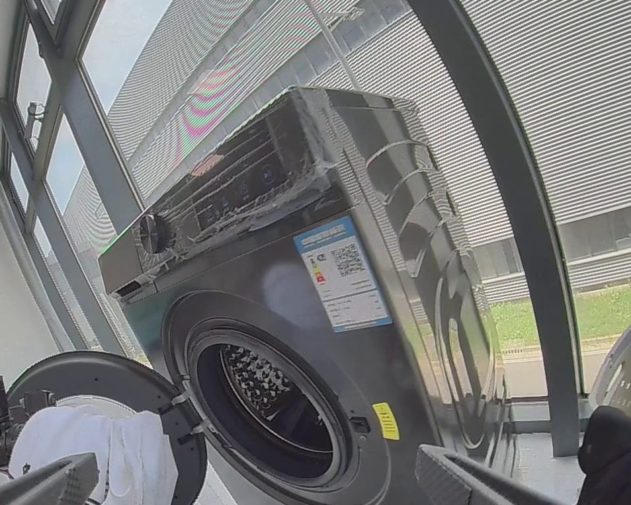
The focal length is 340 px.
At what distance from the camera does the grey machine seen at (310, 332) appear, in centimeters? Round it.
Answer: Roughly 38 cm from the viewpoint.
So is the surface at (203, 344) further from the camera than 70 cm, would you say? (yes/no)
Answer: No.
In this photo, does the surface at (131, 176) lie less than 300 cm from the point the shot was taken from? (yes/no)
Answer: Yes.
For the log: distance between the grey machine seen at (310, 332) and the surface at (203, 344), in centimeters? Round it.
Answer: The distance is about 23 cm.
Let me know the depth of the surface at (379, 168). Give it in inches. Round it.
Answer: The camera is 15 in from the surface at (379, 168).
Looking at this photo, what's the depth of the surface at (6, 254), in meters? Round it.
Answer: I'd say 3.16 m.
